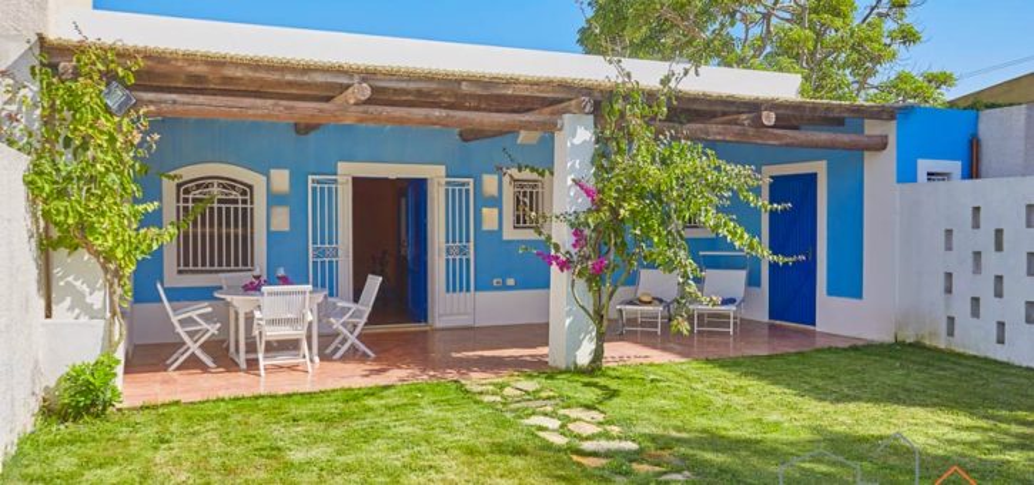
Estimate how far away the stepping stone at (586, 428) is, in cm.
576.6
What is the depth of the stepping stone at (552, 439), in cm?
554.7
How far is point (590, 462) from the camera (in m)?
5.039
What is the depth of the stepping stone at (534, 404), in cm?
648.0
